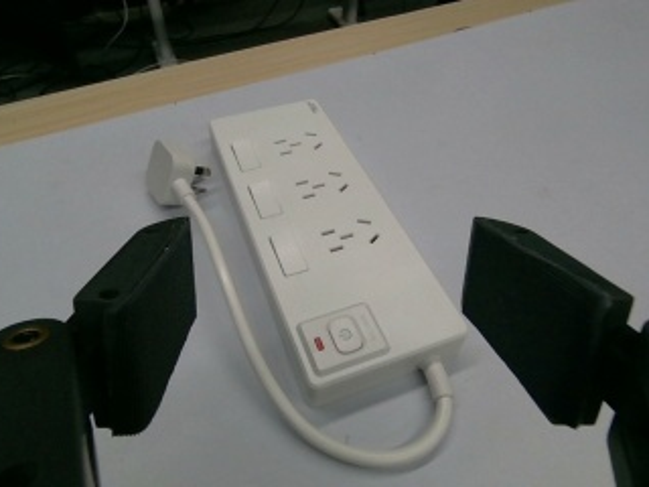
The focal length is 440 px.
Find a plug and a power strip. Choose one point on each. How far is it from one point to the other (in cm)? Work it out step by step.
Plug: pixel (171, 167), depth ≈ 27.9 cm
Power strip: pixel (372, 321), depth ≈ 21.8 cm
Gap across the image ≈ 14.6 cm
Depth gap = 27.9 − 21.8 = 6.1 cm
Total distance = √(gap across the image² + depth gap²) = √(14.6² + 6.1²) = 15.8 cm
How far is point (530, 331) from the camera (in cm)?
8.6
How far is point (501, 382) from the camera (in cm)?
22.5
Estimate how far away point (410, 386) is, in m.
0.224
